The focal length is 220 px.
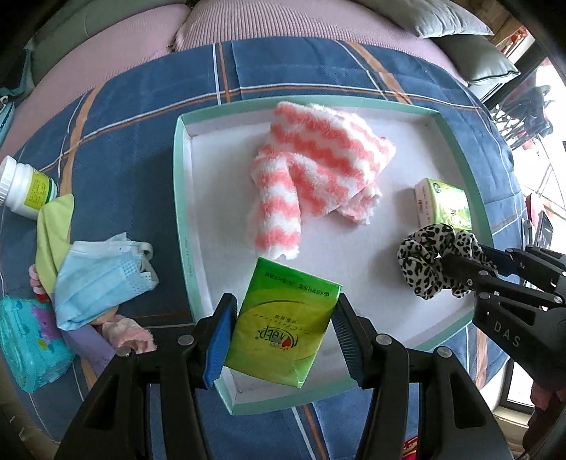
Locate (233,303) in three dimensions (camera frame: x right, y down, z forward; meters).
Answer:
(-0.026, 0.032, 0.109)

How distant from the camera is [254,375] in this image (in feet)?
0.319

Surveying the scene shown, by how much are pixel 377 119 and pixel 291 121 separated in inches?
5.03

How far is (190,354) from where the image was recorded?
2.64 inches

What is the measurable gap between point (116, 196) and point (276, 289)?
0.572 ft

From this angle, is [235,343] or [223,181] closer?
[235,343]

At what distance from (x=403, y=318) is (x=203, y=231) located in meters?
0.182

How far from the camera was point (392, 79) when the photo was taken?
216mm

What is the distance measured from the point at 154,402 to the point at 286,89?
1.080 ft

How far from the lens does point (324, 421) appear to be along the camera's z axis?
0.451 feet

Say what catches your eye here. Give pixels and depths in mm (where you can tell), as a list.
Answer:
- leopard-print scrunchie (428, 258): 142 mm
- teal wipes pack (28, 340)
- green tissue pack (283, 322): 101 mm
- pink-and-white fluffy towel (315, 166): 131 mm
- yellow-green cloth (53, 226)
- white pill bottle (25, 188)

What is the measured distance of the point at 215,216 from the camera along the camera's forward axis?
0.525 feet

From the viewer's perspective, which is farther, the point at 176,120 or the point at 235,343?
the point at 176,120

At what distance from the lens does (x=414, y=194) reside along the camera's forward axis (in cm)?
18.1

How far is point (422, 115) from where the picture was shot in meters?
0.185

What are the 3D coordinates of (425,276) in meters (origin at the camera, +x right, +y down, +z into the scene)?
(0.110, 0.026, 0.140)

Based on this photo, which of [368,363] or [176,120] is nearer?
[368,363]

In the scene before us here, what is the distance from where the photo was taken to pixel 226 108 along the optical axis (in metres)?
0.150
